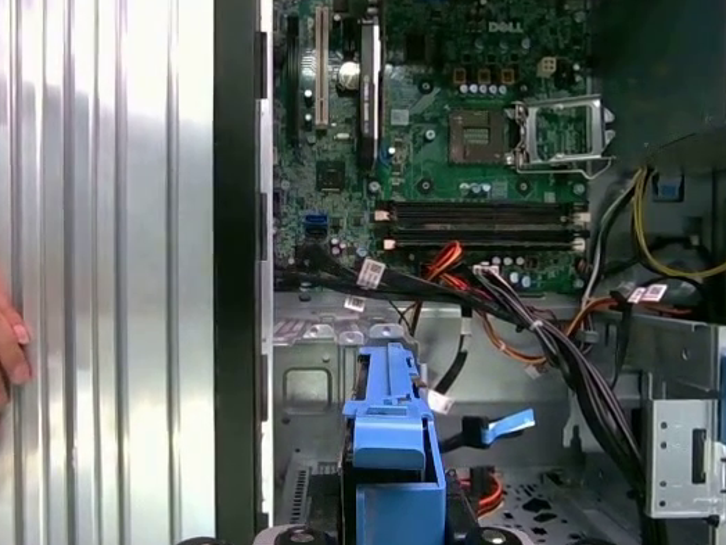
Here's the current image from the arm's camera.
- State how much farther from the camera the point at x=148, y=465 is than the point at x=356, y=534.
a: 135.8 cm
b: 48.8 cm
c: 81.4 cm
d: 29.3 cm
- d
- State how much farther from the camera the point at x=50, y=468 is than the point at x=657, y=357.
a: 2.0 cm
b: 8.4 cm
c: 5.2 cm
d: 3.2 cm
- b
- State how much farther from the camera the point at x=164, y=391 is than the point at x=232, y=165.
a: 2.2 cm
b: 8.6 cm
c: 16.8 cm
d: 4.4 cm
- c
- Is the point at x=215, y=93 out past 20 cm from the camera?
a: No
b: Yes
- b
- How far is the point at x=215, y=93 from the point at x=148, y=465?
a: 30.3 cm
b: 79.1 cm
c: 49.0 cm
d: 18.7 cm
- a
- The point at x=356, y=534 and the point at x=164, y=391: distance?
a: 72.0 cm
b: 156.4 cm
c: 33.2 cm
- c
